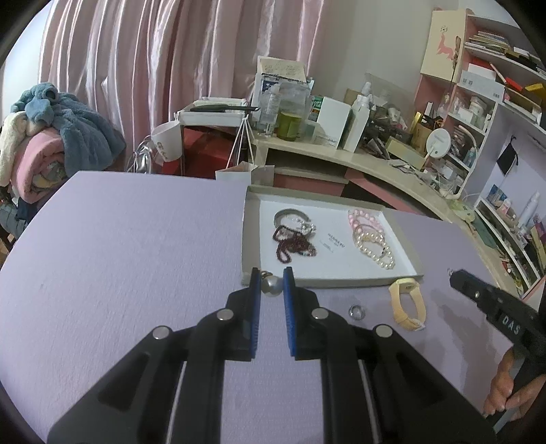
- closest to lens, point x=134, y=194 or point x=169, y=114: point x=134, y=194
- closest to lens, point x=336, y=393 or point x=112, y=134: point x=336, y=393
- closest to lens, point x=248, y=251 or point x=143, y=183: point x=248, y=251
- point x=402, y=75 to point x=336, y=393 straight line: 136.1 cm
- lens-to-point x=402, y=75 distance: 79.1 cm
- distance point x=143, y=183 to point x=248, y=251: 26.8 cm
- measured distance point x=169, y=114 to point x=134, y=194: 69.1 cm
